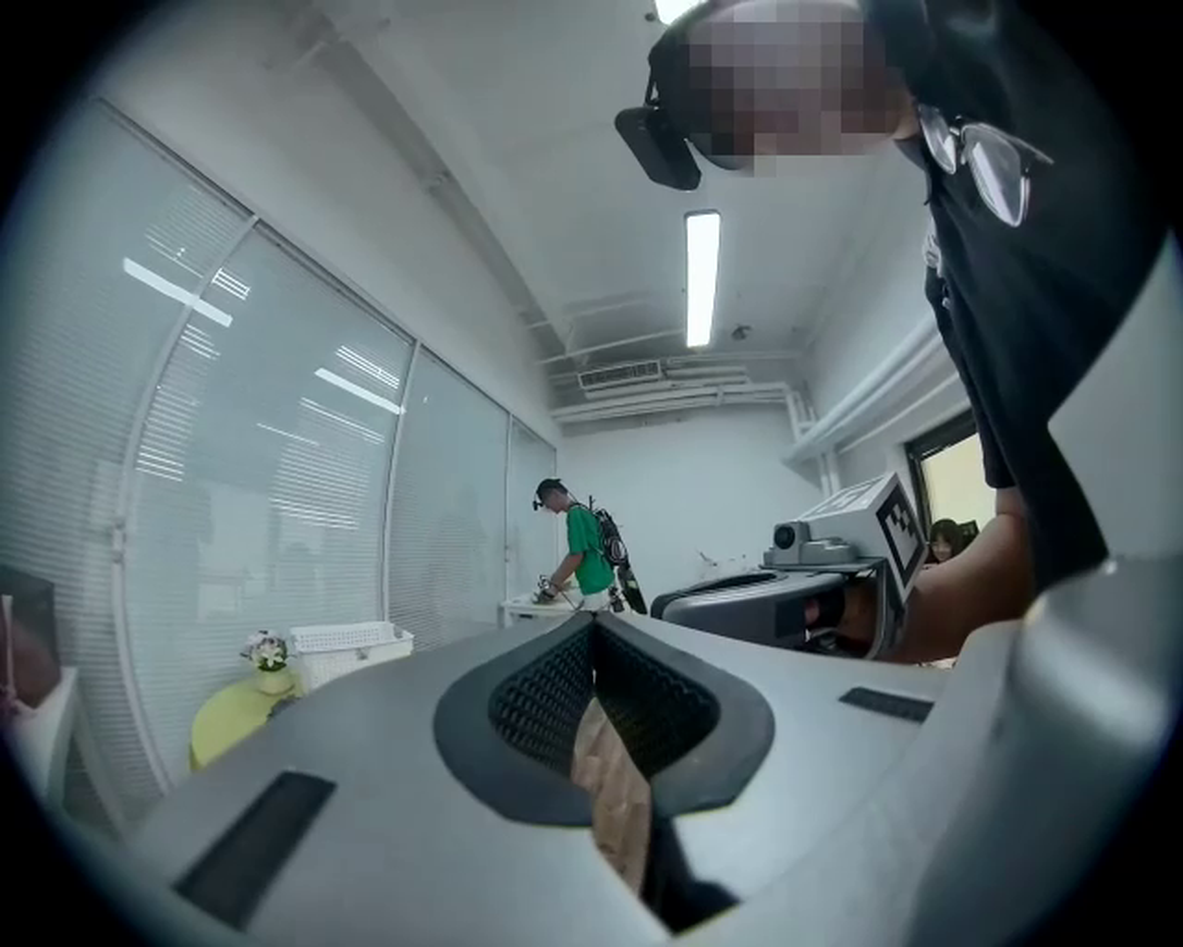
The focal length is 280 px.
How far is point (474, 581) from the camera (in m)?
1.727
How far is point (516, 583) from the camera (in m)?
2.215
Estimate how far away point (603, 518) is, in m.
1.999
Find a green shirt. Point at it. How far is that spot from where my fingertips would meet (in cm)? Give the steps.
Where the fingertips would meet: at (611, 603), depth ≈ 11.0 cm
Green shirt: at (594, 574), depth ≈ 186.9 cm
Forward = object depth − fingertip depth = 186.9 − 11.0 = 175.9 cm
Right of the fingertips ≈ 0.2 cm
Down from the fingertips ≈ 63.6 cm
Distance = √(forward² + right² + down²) = √(175.9² + 0.2² + 63.6²) = 187.0 cm
